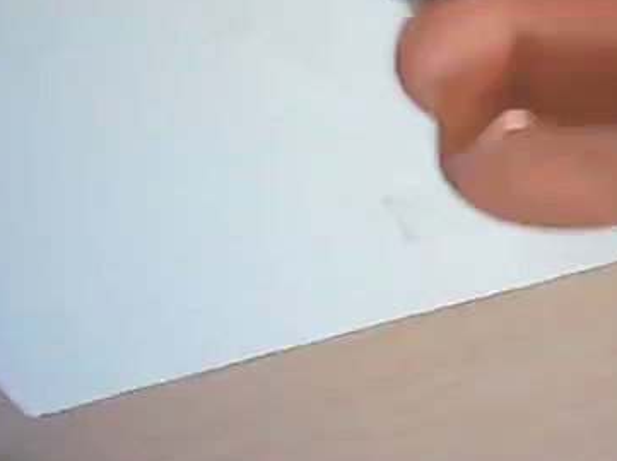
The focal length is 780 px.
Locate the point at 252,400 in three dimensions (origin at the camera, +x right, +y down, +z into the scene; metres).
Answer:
(-0.017, 0.051, 0.239)

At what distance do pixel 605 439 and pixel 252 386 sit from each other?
113 mm

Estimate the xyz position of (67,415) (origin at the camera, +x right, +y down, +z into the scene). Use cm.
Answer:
(-6.9, 5.3, 23.1)

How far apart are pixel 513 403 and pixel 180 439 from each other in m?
0.101

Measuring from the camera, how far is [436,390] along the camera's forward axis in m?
0.242

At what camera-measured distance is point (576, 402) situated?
243 millimetres

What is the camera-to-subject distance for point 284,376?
0.241 metres

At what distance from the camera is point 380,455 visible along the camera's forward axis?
243 mm

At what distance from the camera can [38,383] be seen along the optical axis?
0.765ft

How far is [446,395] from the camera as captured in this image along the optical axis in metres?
0.243

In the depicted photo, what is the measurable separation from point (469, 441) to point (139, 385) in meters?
0.102

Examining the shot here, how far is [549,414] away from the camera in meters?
0.245

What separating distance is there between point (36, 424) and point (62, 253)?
48 mm

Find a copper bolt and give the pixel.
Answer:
(566,96)

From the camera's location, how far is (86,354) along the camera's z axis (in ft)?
0.764
